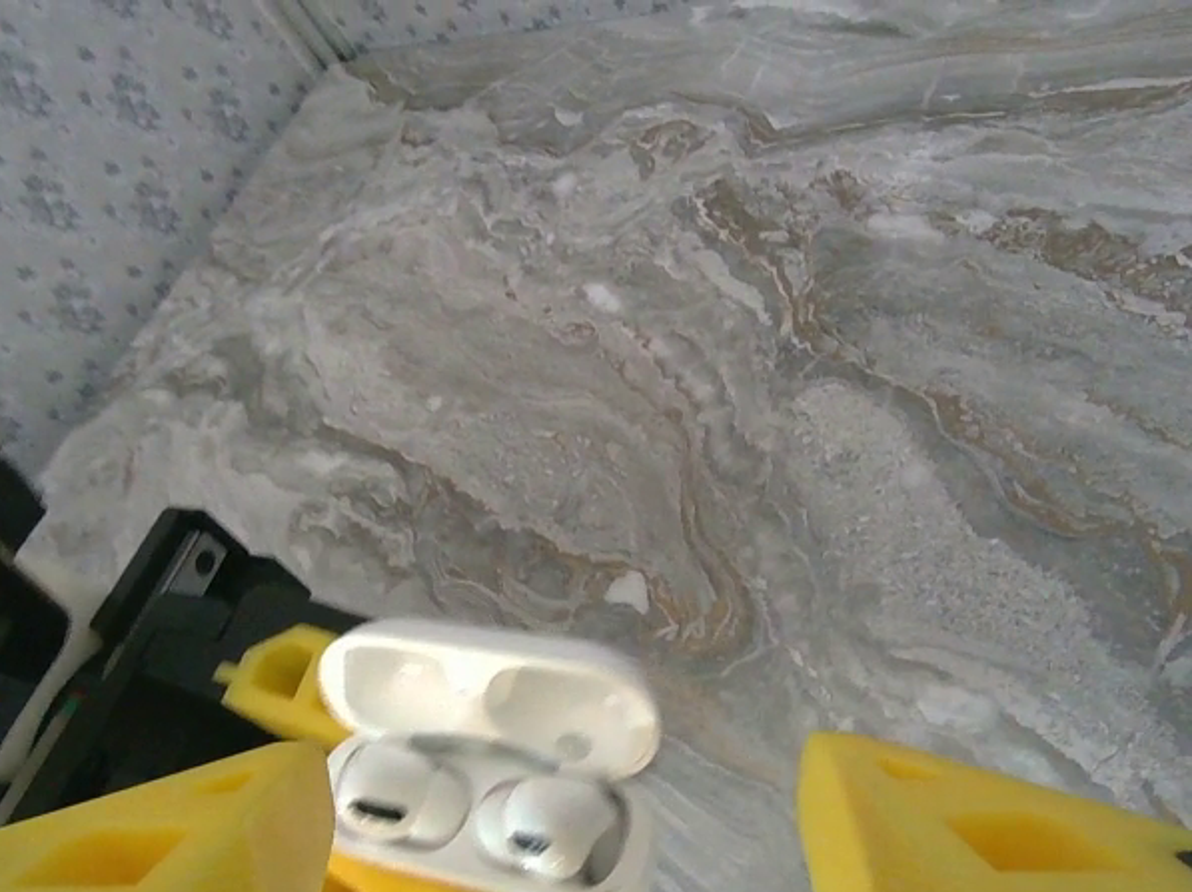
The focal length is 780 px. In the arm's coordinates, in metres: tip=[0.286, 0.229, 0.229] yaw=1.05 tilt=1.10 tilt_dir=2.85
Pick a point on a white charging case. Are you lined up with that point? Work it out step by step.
White charging case: pixel (502, 703)
Going straight down, the gripper lands at: (663, 828)
Offset right in the image ≈ -0.020 m
Offset up in the image ≈ 0.017 m
Image right, in the arm's axes = (cos(yaw), sin(yaw)) = (cos(1.05), sin(1.05)) = (0.498, 0.867)
Image up, in the arm's axes = (-sin(yaw), cos(yaw)) = (-0.867, 0.498)
Move = offset right × image right + offset up × image up = -0.020 × (0.498, 0.867) + 0.017 × (-0.867, 0.498) = (-0.025, -0.009) m
Target = tip + move = (0.286, 0.229) + (-0.025, -0.009) = (0.261, 0.220) m
Distance to move = √((-0.025)² + (-0.009)²) = 0.027 m
Lined up (within 0.02 m)? 0.027 ≥ 0.02, so no
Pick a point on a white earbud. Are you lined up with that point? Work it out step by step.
White earbud: pixel (396, 797)
Going straight down, the gripper lands at: (663, 828)
Offset right in the image ≈ -0.038 m
Offset up in the image ≈ 0.004 m
Image right, in the arm's axes = (cos(yaw), sin(yaw)) = (cos(1.05), sin(1.05)) = (0.498, 0.867)
Image up, in the arm's axes = (-sin(yaw), cos(yaw)) = (-0.867, 0.498)
Move = offset right × image right + offset up × image up = -0.038 × (0.498, 0.867) + 0.004 × (-0.867, 0.498) = (-0.022, -0.031) m
Target = tip + move = (0.286, 0.229) + (-0.022, -0.031) = (0.264, 0.198) m
Distance to move = √((-0.022)² + (-0.031)²) = 0.038 m
Lined up (within 0.02 m)? 0.038 ≥ 0.02, so no
